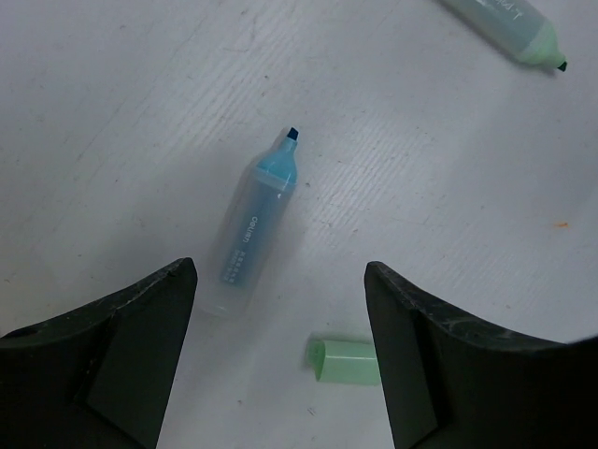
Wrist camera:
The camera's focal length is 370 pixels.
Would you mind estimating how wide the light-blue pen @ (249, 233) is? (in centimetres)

roughly 2.4 cm

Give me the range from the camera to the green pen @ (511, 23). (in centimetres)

About 19.3 cm from the camera.

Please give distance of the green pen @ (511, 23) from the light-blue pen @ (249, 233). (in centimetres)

They're about 17.8 cm apart.

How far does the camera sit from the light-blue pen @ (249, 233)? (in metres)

The camera is 0.185 m from the light-blue pen @ (249, 233).

